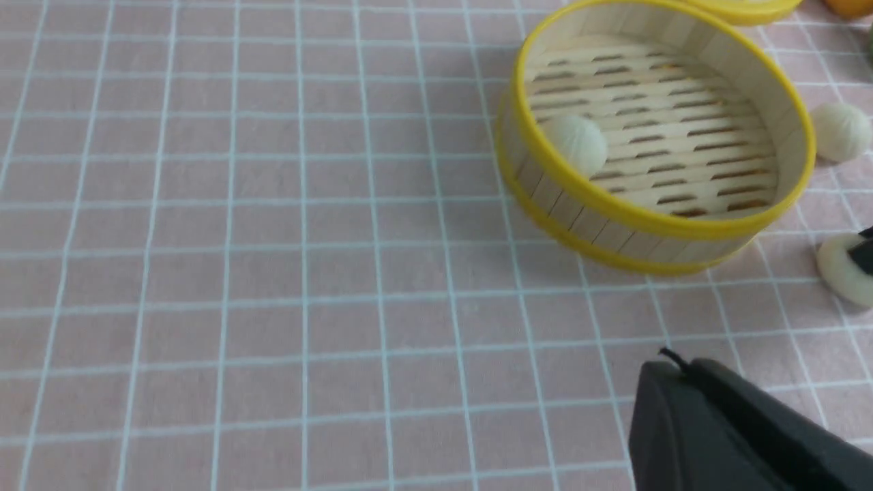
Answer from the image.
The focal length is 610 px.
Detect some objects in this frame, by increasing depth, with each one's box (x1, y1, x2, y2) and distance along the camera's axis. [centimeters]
1. white bun: [541, 115, 608, 177]; 40.9 cm
2. yellow bamboo steamer basket: [495, 0, 816, 275]; 47.0 cm
3. white bun: [810, 103, 873, 162]; 49.3 cm

